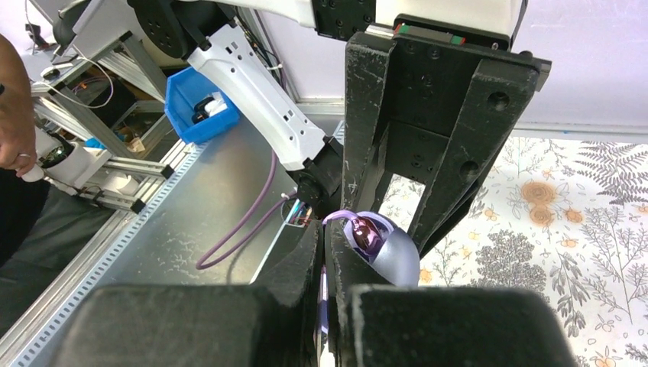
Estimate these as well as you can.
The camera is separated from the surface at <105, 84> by 219 cm.
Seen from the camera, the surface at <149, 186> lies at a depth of 80 cm.
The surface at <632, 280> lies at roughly 39 cm from the camera.
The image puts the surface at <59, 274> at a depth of 73 cm.
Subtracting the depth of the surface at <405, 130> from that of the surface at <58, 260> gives 58 cm.
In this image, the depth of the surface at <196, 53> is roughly 38 cm.
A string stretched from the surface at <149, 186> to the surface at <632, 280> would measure 90 cm.
